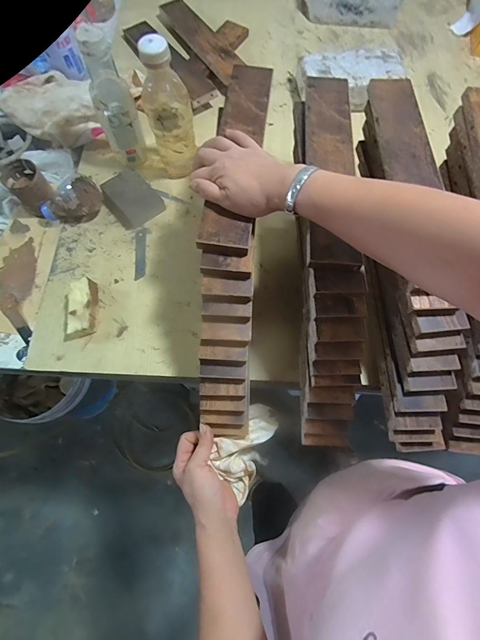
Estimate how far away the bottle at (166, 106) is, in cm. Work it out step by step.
Endpoints: (141, 37), (189, 174)
Real span ~ 23.6 cm
Span in pixels = sqrt((189 - 141)**2 + (174 - 37)**2) = 145 px
Focal length ~ 320 px
Distance from the camera = focal length * real span / span in pixels = 320 * 23.6 / 145 = 52.1 cm
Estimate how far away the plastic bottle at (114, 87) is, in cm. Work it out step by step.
Endpoints: (83, 23), (140, 166)
Real span ~ 25.3 cm
Span in pixels = sqrt((140 - 83)**2 + (166 - 23)**2) = 154 px
Distance from the camera = focal length * real span / span in pixels = 320 * 25.3 / 154 = 52.6 cm
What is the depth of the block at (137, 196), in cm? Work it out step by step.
Endpoints: (115, 175), (147, 222)
Real span ~ 10.1 cm
Span in pixels = sqrt((147 - 115)**2 + (222 - 175)**2) = 57 px
Distance from the camera = focal length * real span / span in pixels = 320 * 10.1 / 57 = 56.7 cm
